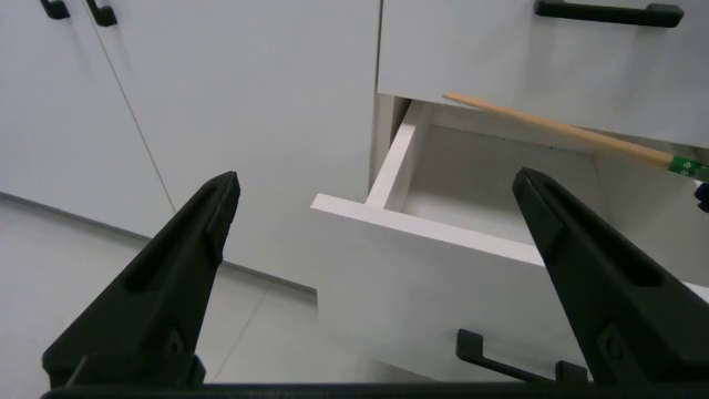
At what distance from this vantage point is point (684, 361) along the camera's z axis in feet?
0.208

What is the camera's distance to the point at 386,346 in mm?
395

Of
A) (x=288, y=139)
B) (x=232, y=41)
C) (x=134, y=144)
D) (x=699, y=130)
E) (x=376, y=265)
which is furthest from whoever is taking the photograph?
(x=134, y=144)

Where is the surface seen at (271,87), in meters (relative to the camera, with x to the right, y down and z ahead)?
(-0.096, -0.146, 0.447)

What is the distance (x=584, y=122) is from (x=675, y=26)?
3.99 inches

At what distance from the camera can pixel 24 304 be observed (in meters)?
0.767

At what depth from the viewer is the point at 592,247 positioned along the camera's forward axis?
9.1 centimetres

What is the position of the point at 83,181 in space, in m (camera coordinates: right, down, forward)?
(-0.514, -0.048, 0.703)

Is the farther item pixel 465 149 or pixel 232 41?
pixel 465 149

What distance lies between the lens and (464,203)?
0.528 m

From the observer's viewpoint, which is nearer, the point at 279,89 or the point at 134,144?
the point at 279,89

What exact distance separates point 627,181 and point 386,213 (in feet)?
1.392

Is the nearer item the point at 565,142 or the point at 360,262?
the point at 360,262

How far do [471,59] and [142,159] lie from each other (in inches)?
20.99

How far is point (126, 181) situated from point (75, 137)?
105 millimetres

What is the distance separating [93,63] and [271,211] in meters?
0.324

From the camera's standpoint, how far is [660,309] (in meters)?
0.072

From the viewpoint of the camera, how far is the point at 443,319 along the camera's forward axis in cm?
32.3

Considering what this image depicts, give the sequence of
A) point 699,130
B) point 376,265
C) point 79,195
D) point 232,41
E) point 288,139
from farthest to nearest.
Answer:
point 79,195
point 288,139
point 232,41
point 699,130
point 376,265

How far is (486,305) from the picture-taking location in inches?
11.41

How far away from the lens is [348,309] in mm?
363

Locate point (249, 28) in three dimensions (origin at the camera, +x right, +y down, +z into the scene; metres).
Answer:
(-0.112, -0.200, 0.408)

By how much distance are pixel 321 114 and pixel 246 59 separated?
11.0cm
